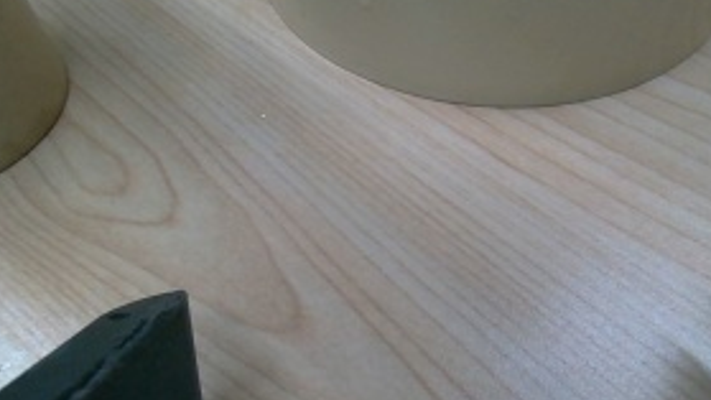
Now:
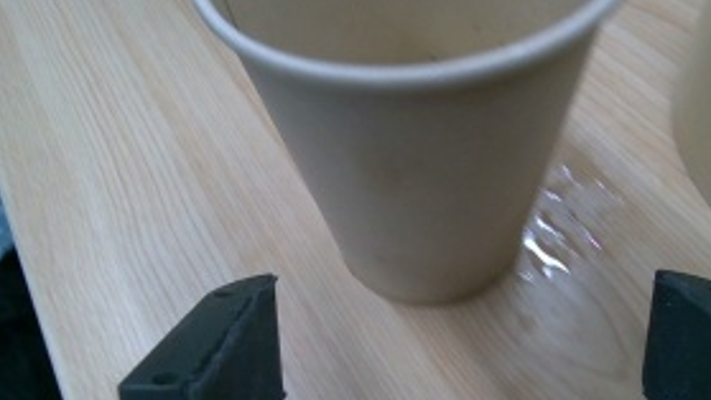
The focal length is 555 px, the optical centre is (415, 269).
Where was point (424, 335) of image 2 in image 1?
out of view
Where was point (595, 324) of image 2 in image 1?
[142, 173]
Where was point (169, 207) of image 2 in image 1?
out of view
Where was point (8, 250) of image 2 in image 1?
out of view
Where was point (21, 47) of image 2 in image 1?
out of view
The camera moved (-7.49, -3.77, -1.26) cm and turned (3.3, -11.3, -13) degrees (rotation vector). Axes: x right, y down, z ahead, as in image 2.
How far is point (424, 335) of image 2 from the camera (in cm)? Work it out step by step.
Match in image 1: out of view, so can't triangulate
Depth by eye ≈ 14.2 cm
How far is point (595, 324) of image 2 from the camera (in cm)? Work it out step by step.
Match in image 1: (142, 173)
Lens distortion: small
Without the rotation = (142, 173) rotated by (-3.3, 11.3, 13) degrees = (291, 168)
Parallax in x = 291 - 595 = -304 px
Pixels from centre = 291 - 415 = -124 px
Depth = (focal length × move right - pixels from centre × move ahead) / parallax = (555 × (-7.49) - (-124) × (-1.26)) / (-304) = (-4156.95 - 156.24) / (-304) = -4313.19 / (-304) = 14.2 cm
